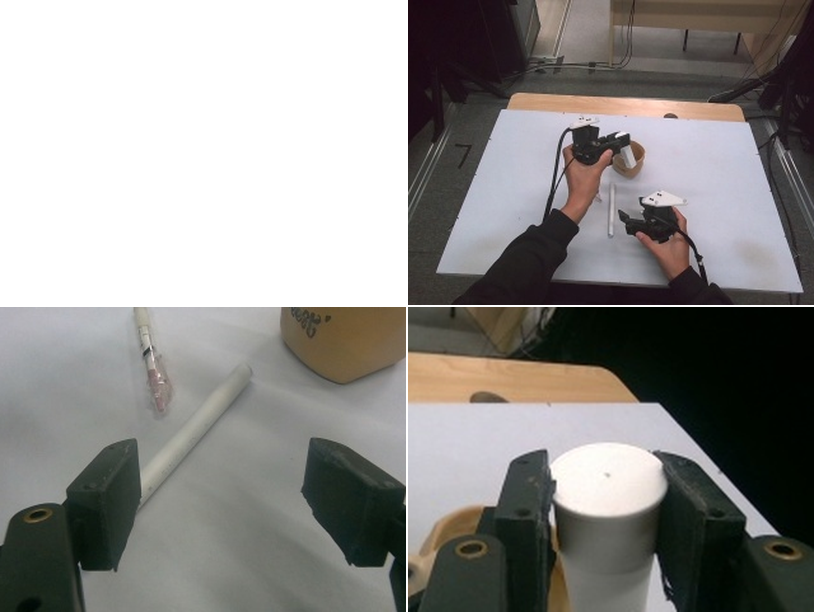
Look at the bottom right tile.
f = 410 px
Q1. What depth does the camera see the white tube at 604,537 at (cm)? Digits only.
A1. 9.5

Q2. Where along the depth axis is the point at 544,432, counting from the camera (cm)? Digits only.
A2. 38.5

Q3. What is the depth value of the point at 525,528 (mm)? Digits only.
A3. 75

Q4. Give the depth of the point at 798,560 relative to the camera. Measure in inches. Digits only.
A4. 2.9

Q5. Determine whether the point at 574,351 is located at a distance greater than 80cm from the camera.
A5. yep

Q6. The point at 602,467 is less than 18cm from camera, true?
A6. yep

